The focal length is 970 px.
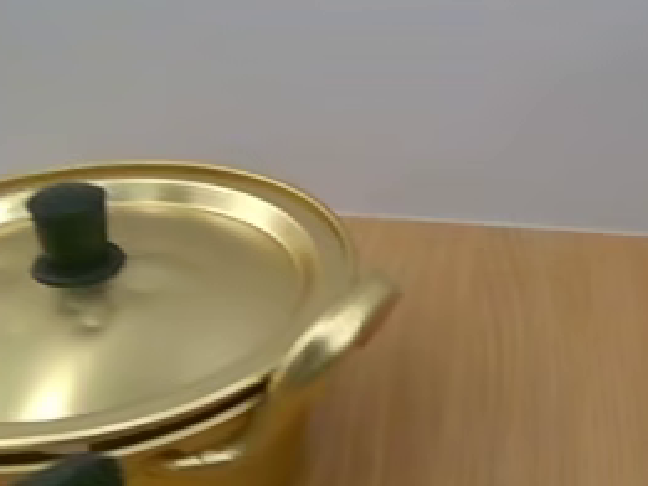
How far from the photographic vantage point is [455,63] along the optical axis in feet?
1.541

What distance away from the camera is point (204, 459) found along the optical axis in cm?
27.9

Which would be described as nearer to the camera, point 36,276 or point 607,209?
point 36,276

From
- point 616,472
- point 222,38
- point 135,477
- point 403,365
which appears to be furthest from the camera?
point 222,38

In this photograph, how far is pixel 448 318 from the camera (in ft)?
1.431

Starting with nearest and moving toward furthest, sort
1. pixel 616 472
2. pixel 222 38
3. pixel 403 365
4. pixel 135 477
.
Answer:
pixel 135 477 < pixel 616 472 < pixel 403 365 < pixel 222 38

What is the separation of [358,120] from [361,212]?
5.3cm

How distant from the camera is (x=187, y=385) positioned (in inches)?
10.79

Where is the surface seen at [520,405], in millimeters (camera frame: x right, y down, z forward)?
(78, 64, 377)

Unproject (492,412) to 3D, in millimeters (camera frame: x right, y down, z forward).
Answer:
(66, 67, 376)

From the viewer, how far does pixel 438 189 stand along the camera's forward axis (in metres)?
0.506

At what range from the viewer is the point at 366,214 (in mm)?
525

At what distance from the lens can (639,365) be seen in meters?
0.393

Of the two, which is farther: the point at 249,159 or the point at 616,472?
the point at 249,159

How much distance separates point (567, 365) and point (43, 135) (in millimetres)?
317

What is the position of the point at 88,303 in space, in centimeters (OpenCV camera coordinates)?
(-7.0, 1.9, 31.2)

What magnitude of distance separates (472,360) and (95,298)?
0.165 metres

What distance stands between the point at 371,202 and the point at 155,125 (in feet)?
0.396

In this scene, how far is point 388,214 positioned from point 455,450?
18.8cm

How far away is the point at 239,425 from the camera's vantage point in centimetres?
28.0

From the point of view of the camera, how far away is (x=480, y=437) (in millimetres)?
363

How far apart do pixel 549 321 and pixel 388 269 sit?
3.51 inches

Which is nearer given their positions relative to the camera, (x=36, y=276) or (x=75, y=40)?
(x=36, y=276)
